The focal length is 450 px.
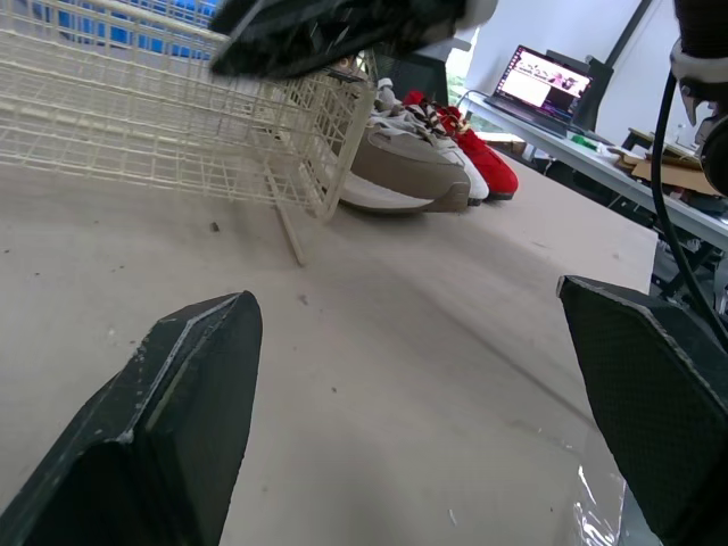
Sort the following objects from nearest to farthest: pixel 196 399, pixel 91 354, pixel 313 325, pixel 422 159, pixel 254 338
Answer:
pixel 196 399 < pixel 254 338 < pixel 91 354 < pixel 313 325 < pixel 422 159

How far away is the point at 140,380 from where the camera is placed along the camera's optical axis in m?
0.061

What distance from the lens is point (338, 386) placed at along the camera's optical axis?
0.626 feet

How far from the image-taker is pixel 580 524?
0.175m

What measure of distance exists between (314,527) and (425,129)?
369 mm

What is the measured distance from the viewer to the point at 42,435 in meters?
0.130

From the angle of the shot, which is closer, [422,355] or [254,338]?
[254,338]

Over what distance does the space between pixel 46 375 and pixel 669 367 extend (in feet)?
0.560

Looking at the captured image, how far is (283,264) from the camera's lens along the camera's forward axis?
0.825 ft

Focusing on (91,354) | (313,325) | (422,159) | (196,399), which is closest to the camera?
(196,399)

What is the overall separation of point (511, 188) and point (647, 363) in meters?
0.469

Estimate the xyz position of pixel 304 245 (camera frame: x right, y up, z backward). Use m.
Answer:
(-0.039, 0.017, -0.276)

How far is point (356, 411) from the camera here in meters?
0.182

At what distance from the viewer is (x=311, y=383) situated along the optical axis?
18.6 cm

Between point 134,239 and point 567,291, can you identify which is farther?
point 134,239

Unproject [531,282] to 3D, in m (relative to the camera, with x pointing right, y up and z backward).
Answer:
(0.131, -0.008, -0.359)

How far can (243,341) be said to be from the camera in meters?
0.087

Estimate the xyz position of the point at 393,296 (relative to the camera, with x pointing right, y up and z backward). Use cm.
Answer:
(1.5, -1.4, -26.7)

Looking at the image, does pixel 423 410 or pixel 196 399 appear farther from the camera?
pixel 423 410

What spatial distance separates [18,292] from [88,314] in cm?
2.7

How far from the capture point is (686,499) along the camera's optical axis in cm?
6.1

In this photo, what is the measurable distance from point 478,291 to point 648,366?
246 millimetres
